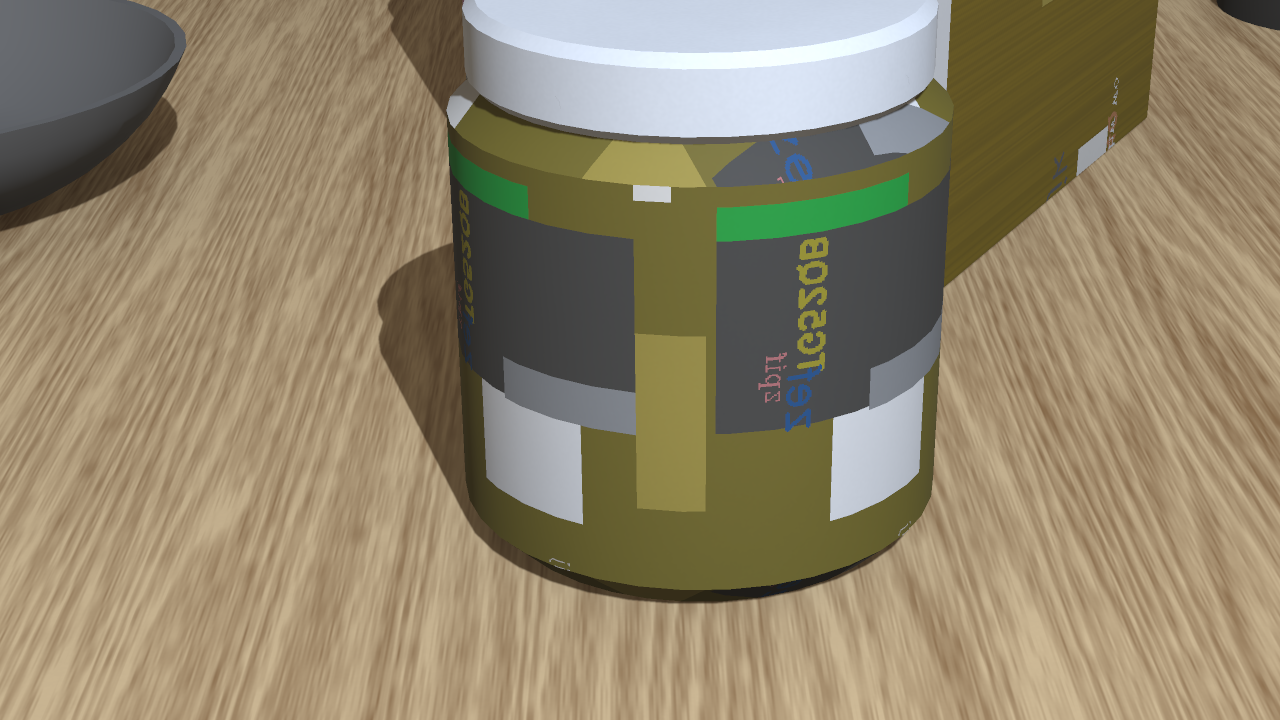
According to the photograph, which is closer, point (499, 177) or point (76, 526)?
point (499, 177)

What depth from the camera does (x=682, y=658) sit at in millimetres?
343

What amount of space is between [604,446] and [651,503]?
0.01 metres

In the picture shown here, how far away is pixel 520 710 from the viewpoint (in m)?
0.33

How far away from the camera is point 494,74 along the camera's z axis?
335 millimetres

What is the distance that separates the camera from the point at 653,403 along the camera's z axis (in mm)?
337

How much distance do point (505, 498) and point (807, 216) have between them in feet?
0.26

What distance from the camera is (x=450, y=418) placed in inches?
16.75

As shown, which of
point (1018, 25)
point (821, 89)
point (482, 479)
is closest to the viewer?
point (821, 89)

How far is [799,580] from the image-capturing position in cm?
35.4

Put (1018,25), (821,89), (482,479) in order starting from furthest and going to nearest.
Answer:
(1018,25)
(482,479)
(821,89)

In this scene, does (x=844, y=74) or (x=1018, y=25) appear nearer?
(x=844, y=74)

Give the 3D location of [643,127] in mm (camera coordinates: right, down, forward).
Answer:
(1, -36, 321)

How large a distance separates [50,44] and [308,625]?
12.00 inches

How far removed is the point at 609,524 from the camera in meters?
0.35

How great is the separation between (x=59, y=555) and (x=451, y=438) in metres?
0.08

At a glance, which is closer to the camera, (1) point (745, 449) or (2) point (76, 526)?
(1) point (745, 449)

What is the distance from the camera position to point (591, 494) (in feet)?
1.14

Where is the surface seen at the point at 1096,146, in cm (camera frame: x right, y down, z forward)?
(12.5, -5.9, 56.3)

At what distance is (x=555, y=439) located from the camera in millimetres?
347

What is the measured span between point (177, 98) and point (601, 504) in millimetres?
328

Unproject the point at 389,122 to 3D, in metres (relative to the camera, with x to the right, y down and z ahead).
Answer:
(-0.074, -0.070, 0.604)

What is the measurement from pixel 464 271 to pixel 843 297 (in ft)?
0.22
